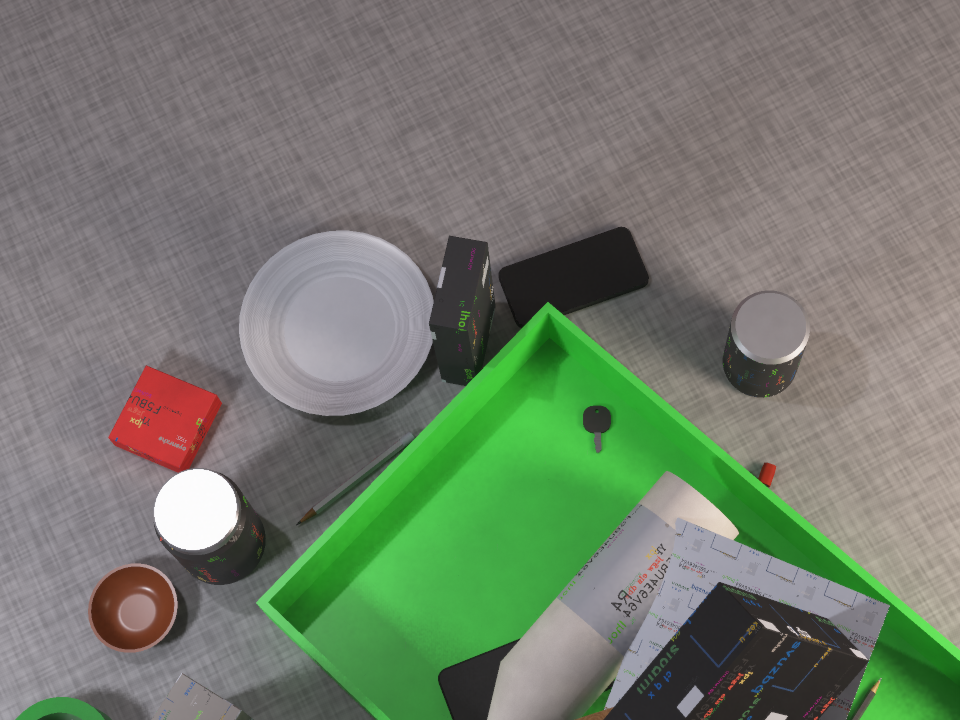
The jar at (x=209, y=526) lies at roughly 1.61 meters from the camera.
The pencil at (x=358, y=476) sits 1.75 meters from the camera.
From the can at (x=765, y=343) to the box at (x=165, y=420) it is 0.59 meters.
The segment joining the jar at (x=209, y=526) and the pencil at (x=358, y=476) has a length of 0.19 meters.
